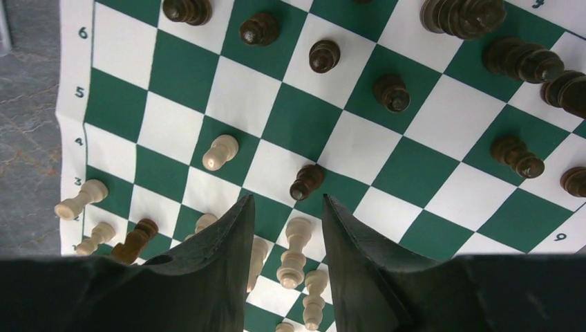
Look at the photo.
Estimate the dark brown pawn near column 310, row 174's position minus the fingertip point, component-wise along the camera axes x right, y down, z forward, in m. (0.013, -0.013, 0.026)
